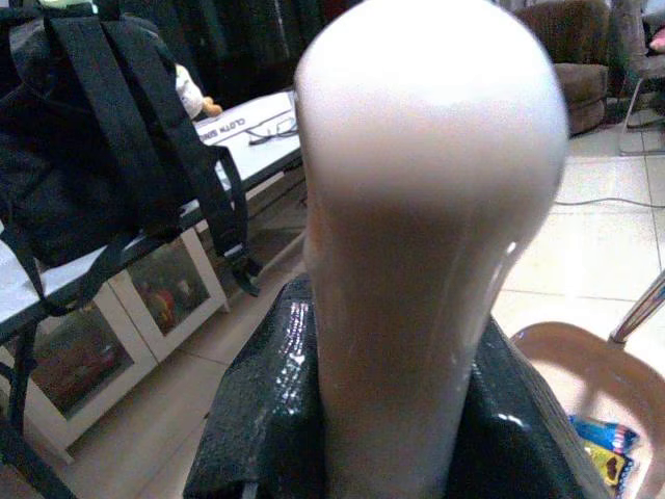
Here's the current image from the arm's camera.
Determine whether point column 338, row 477 is positioned at a distance of less than 3.2 cm from the camera.
No.

Determine whether point column 613, row 336 is positioned at a distance of less than 30 cm from the camera.
No.

Determine whether point column 256, row 143 is positioned at a distance of less than 50 cm from the camera.
No.

Determine whether point column 74, row 109 is positioned at a distance of less than 90 cm from the camera.
Yes.

Determine whether point column 519, row 364 is positioned at a distance of less than 20 cm from the camera.
Yes.

Determine whether point column 602, row 362 is positioned at a distance of less than 90 cm from the camera.
Yes.

Could you estimate how far point column 352, row 454 is from the camera? [centimeters] Tell me briefly.
It's roughly 6.1 cm from the lens.

